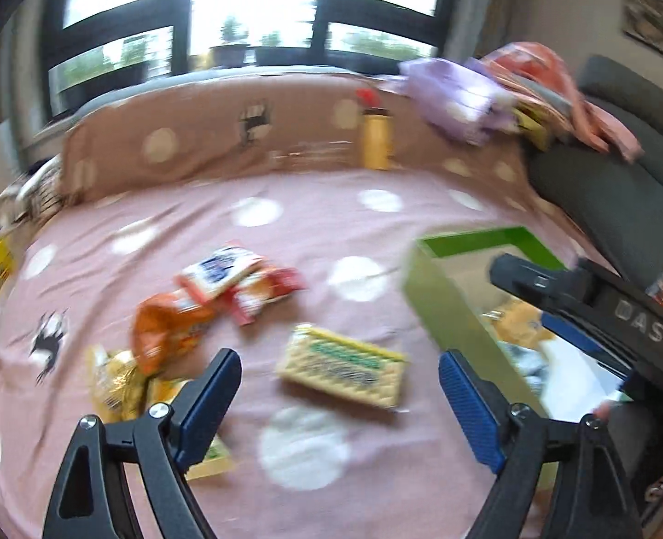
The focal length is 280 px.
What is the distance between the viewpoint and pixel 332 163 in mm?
546

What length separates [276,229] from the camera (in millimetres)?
377

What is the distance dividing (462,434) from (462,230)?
1.069 feet

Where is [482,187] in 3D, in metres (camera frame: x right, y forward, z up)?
(0.371, 0.606, 0.206)

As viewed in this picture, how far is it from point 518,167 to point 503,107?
0.25m

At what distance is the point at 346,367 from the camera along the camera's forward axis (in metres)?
0.23

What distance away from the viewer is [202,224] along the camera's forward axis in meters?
0.37

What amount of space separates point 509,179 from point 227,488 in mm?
899

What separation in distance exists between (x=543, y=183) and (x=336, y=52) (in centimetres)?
100.5

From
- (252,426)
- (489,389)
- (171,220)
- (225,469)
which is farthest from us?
(171,220)

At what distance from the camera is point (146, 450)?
0.05m

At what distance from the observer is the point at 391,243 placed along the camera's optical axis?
1.238 ft

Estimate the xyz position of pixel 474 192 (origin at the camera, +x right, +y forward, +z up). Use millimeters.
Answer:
(318, 560, 175)

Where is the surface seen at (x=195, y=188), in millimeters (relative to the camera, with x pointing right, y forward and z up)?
(-237, 440, 142)

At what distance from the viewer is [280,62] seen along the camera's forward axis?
3.192 ft

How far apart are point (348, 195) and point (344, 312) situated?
0.24 meters

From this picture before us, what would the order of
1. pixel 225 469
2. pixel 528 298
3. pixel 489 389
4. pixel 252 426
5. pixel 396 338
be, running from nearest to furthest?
pixel 489 389 → pixel 528 298 → pixel 225 469 → pixel 252 426 → pixel 396 338

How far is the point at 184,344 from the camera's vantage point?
0.23 metres

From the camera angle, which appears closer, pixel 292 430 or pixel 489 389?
pixel 489 389

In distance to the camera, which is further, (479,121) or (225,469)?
(479,121)

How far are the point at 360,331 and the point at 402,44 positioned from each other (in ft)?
4.74

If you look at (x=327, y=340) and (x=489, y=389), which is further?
(x=327, y=340)

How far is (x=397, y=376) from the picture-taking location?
0.22 meters
